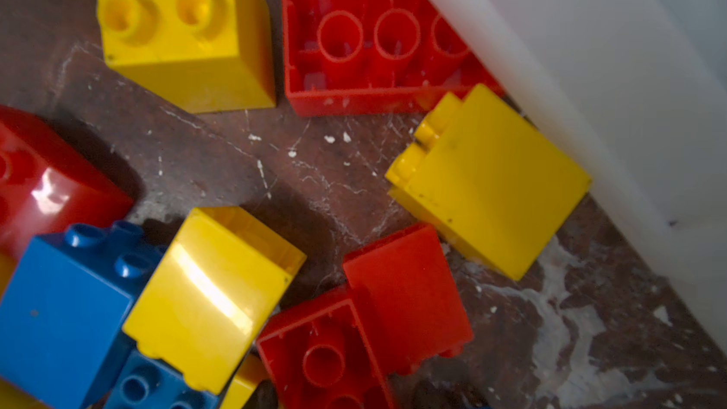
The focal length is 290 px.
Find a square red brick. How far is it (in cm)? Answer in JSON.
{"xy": [409, 289], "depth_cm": 9.3}
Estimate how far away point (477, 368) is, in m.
0.112
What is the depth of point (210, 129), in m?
0.107
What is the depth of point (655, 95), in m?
0.065
